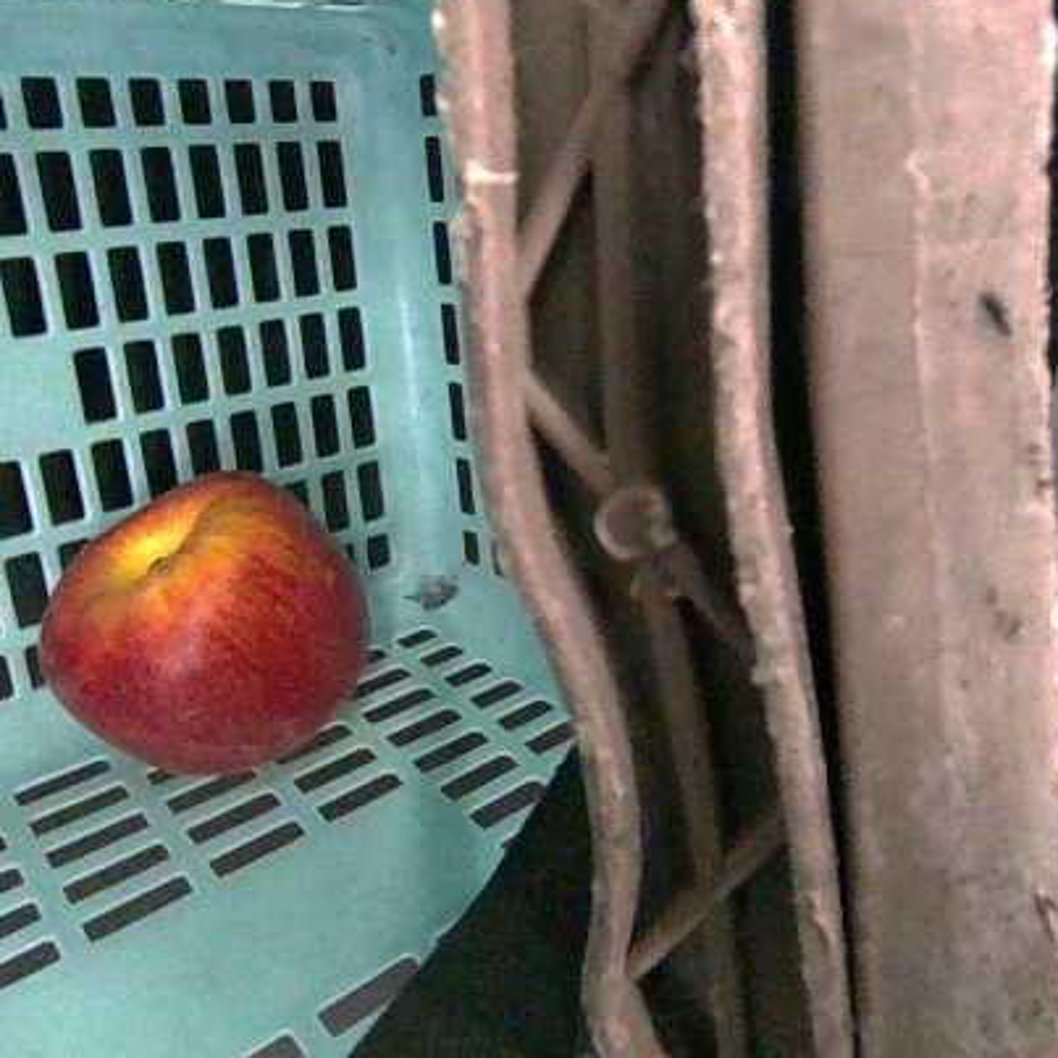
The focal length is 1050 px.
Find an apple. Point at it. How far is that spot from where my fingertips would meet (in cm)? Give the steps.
Where the fingertips would meet: at (762, 659), depth ≈ 10.2 cm
Apple: at (208, 620), depth ≈ 26.7 cm
Forward = object depth - fingertip depth = 26.7 - 10.2 = 16.5 cm
Right of the fingertips ≈ -12.7 cm
Down from the fingertips ≈ 2.5 cm
Straight-line distance = sqrt(forward^2 + right^2 + down^2) = sqrt(16.5^2 + (-12.7)^2 + 2.5^2) = 21.0 cm
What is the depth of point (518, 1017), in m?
0.063
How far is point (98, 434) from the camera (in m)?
0.294
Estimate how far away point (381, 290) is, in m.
0.337
